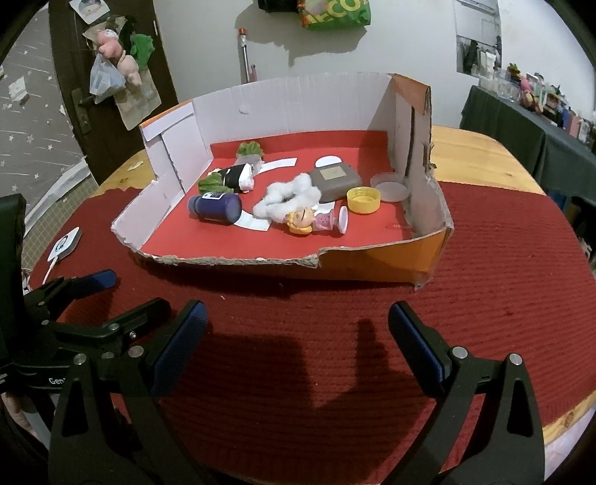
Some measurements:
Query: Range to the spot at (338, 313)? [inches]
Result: Around 5.5 in
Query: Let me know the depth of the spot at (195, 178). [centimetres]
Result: Around 29.6 cm
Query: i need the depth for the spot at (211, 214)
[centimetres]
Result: Around 21.0 cm
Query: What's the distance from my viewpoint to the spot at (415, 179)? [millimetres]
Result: Around 175 mm
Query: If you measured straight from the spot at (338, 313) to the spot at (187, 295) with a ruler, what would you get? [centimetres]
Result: Around 11.8 cm
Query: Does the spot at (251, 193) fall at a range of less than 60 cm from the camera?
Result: Yes
